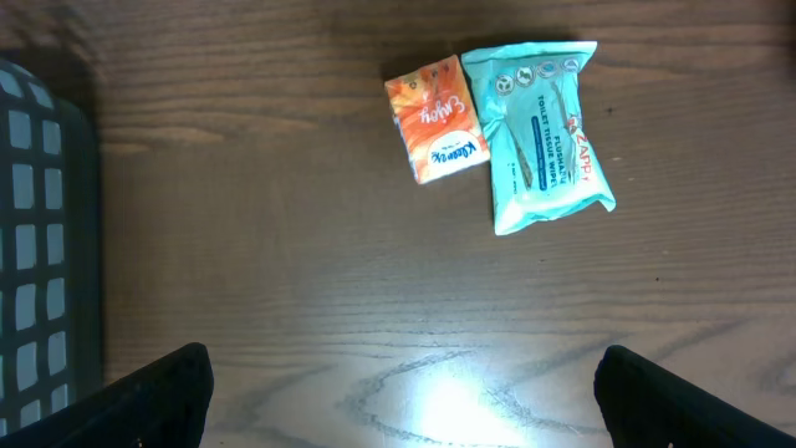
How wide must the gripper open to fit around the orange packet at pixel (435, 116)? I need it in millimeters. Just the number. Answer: 51
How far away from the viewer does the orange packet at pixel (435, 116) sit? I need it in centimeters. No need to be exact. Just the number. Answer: 27
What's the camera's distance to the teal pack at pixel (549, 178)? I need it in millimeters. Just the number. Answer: 258
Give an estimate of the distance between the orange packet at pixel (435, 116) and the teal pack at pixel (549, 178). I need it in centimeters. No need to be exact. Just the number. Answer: 8
